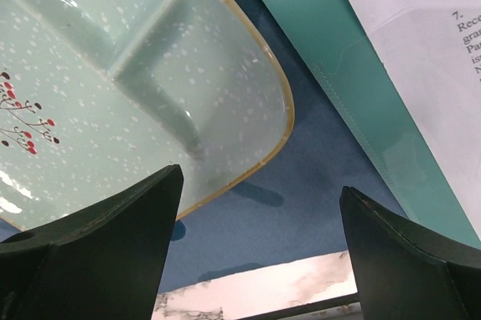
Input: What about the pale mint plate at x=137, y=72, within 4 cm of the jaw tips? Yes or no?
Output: no
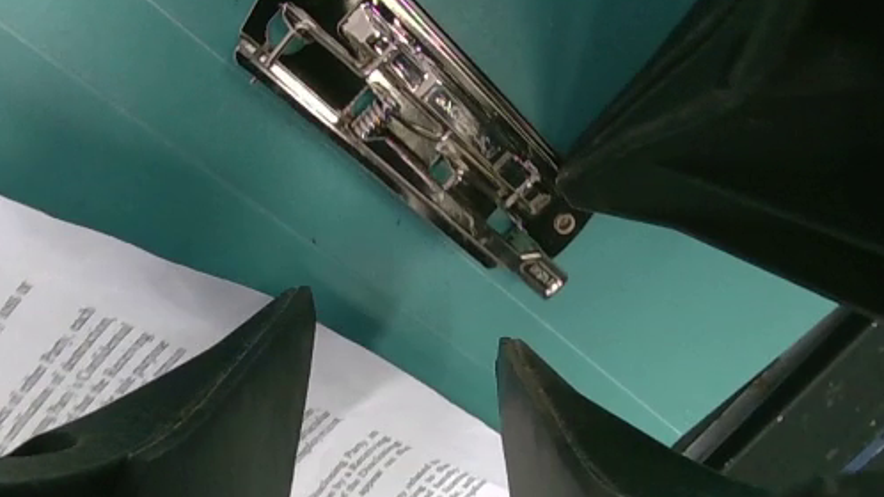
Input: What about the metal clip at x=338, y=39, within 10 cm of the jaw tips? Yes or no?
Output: yes
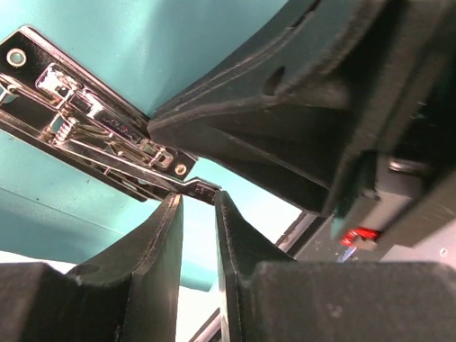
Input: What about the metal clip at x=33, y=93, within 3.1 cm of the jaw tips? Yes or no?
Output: no
